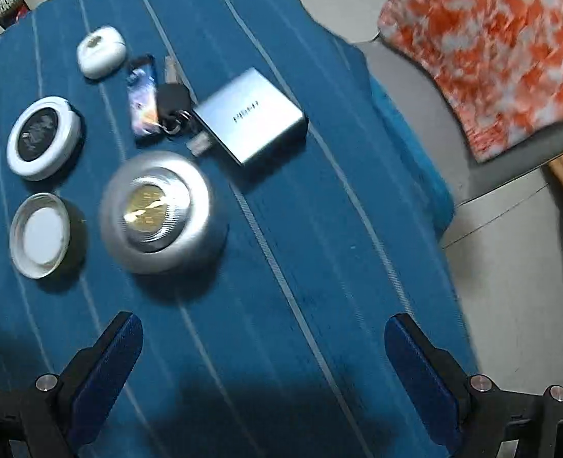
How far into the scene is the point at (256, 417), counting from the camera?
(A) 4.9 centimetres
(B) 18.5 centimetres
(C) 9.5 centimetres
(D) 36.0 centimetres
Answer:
(B)
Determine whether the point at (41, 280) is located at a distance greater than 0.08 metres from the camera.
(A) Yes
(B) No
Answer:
(A)
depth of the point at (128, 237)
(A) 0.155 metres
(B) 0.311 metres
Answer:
(A)
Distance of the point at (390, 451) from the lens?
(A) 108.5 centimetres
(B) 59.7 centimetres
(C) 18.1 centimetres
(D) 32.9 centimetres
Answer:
(C)
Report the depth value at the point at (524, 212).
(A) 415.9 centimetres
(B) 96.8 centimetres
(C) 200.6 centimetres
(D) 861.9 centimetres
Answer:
(B)
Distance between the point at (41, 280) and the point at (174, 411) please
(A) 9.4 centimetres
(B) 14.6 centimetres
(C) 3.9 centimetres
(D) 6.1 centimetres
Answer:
(B)
